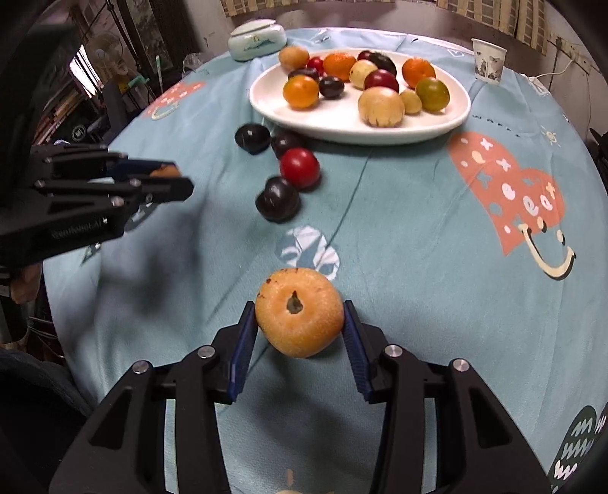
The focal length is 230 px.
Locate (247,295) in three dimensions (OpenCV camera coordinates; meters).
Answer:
(-0.035, 0.031, 0.147)

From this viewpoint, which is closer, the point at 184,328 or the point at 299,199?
the point at 184,328

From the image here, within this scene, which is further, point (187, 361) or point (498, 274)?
point (498, 274)

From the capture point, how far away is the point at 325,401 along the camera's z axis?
110 millimetres

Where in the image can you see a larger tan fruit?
[298,311]

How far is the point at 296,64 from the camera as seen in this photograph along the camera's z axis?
24.0 centimetres

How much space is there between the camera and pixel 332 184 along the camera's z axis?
175 millimetres

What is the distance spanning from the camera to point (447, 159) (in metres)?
0.166

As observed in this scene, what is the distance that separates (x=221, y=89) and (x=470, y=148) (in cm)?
38.0

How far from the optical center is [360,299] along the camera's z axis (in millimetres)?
135

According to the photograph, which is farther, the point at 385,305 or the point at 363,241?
the point at 363,241

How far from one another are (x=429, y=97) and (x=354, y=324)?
23.1 centimetres

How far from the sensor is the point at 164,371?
0.067 metres

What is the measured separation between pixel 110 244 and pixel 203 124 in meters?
0.196

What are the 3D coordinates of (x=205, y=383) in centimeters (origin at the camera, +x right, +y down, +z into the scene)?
(-3.1, 4.4, 6.1)

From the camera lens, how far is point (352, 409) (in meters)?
0.105

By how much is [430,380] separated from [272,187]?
147 millimetres

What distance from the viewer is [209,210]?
18.8cm
